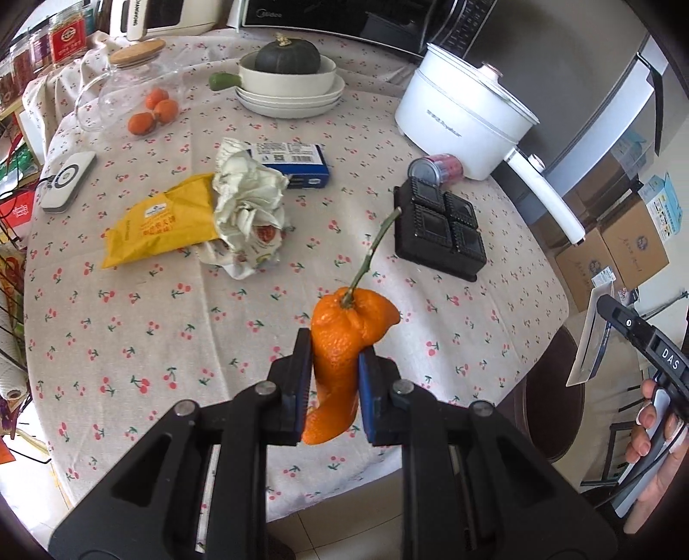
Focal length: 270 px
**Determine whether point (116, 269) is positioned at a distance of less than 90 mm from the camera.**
No.

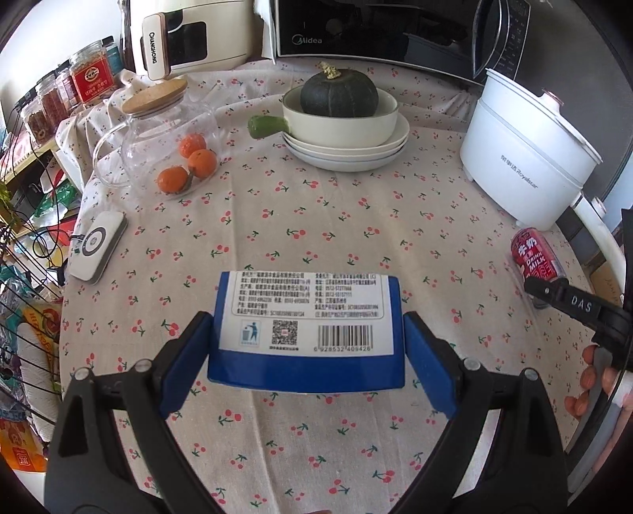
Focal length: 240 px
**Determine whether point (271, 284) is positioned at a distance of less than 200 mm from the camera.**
Yes.

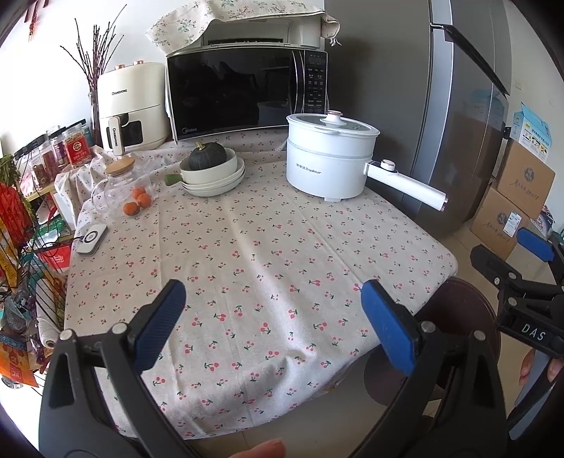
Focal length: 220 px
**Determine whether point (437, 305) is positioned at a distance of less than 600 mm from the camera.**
Yes.

